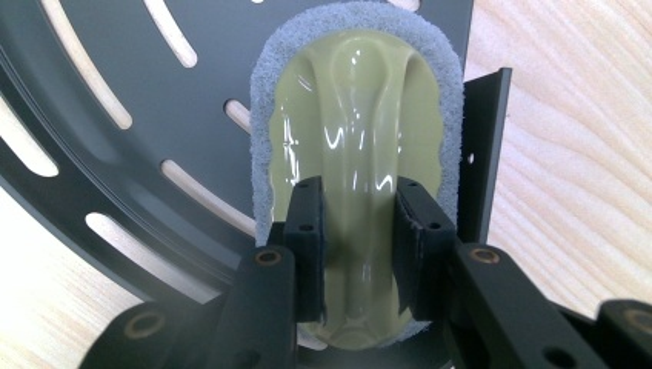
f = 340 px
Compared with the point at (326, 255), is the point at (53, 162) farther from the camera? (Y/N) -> Y
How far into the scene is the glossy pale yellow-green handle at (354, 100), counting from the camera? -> approx. 0.085 m
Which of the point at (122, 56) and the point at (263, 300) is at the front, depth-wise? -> the point at (263, 300)
